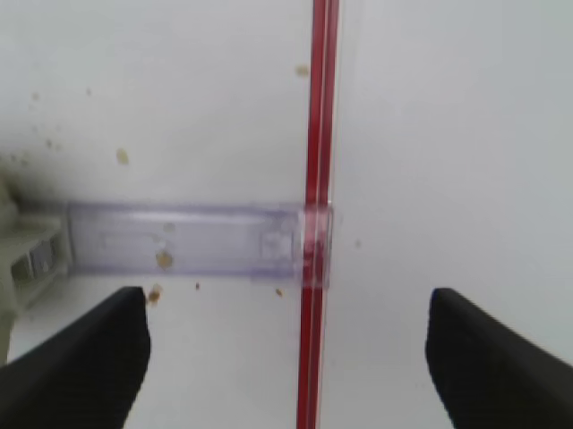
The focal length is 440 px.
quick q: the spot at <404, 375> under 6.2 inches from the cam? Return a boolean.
False
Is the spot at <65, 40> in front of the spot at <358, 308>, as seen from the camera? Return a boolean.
True
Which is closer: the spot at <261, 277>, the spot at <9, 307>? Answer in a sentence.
That's the spot at <9, 307>.
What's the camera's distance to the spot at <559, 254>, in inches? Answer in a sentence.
It's roughly 8.2 inches from the lens.
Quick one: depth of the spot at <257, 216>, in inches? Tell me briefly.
About 7.9 inches.
